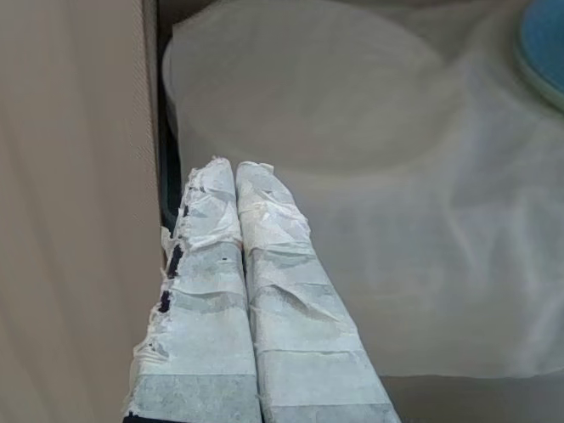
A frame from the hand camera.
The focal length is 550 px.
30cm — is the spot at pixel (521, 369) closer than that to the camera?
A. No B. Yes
A. No
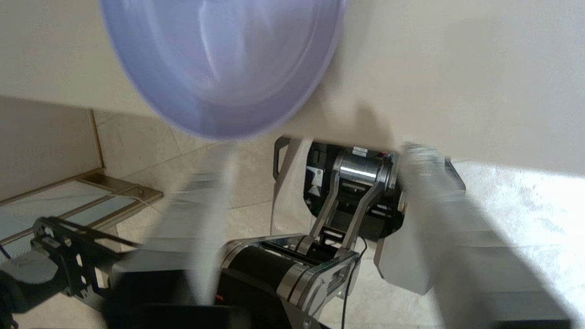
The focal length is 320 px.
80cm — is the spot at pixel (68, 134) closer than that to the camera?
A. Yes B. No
B. No
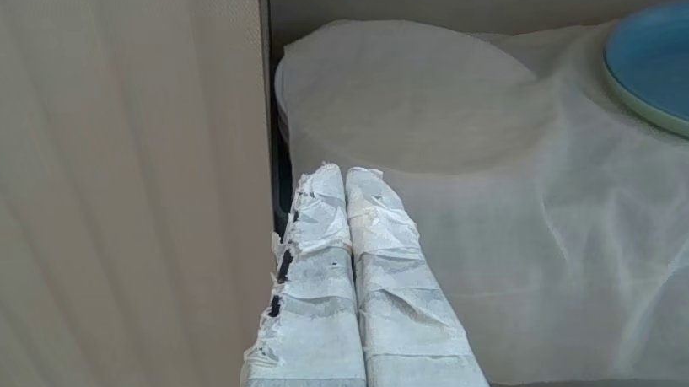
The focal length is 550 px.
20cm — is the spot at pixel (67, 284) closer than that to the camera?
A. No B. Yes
A. No
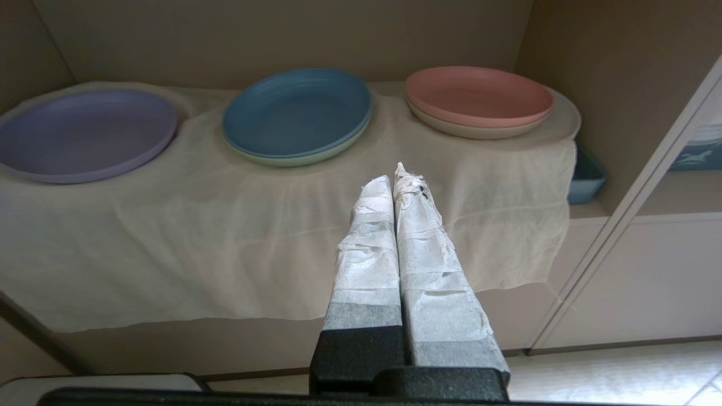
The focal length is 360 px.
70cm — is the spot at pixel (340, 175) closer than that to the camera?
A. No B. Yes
B. Yes
